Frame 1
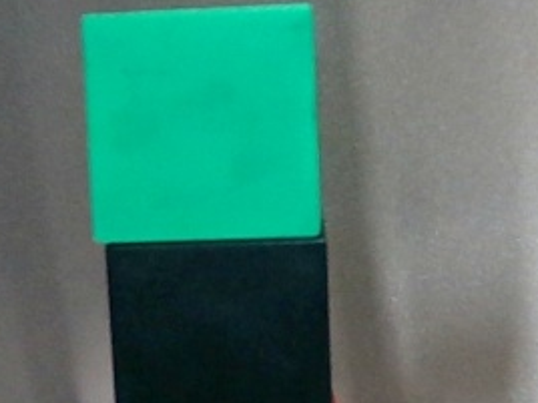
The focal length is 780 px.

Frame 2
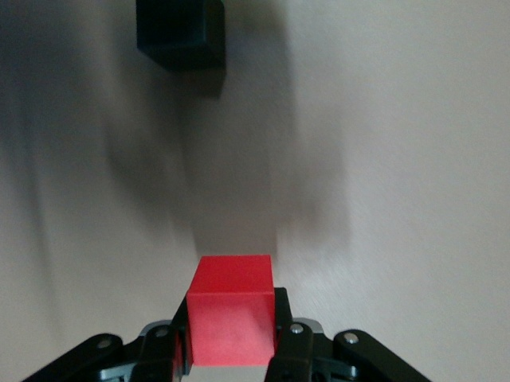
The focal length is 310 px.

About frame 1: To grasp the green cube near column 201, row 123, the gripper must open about 0.03 metres.
